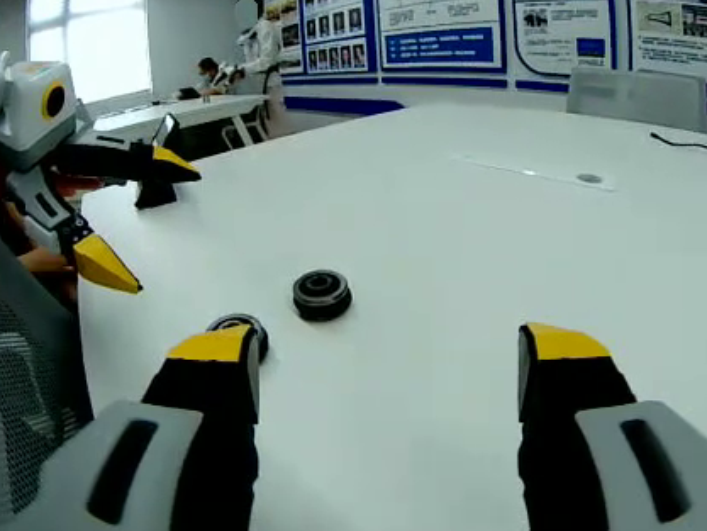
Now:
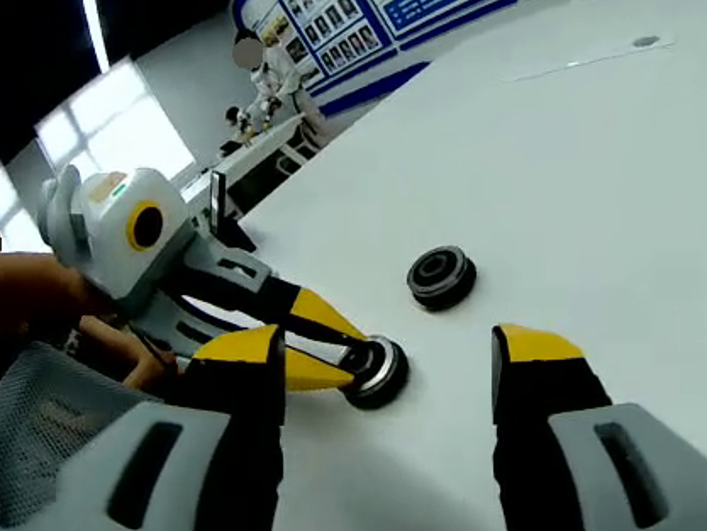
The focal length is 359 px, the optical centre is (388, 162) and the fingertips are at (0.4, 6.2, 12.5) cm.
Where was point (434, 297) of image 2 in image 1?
[310, 307]
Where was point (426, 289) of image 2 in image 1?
[306, 298]
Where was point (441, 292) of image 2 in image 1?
[317, 305]
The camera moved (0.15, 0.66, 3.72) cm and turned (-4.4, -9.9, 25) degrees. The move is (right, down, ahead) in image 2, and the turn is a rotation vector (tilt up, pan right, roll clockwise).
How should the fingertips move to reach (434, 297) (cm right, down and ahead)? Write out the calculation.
In image 1: (310, 307)
Lens distortion: too large to triangulate
Depth ≈ 20.4 cm
Right of the camera ≈ 2.8 cm
Down from the camera ≈ 8.2 cm
Offset = (right, down, depth) - fingertips = (2.8, 8.2, 20.4) - (0.4, 6.2, 12.5) = (2.4, 2.0, 7.9) cm
Would closing now pinch that exact spot? no
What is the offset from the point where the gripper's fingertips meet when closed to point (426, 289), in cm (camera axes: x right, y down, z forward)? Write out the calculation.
In image 1: (306, 298)
Lens distortion: too large to triangulate
Depth ≈ 20.6 cm
Right of the camera ≈ 2.3 cm
Down from the camera ≈ 7.7 cm
Offset = (right, down, depth) - fingertips = (2.3, 7.7, 20.6) - (0.4, 6.2, 12.5) = (1.9, 1.5, 8.1) cm
Would closing now pinch that exact spot? no
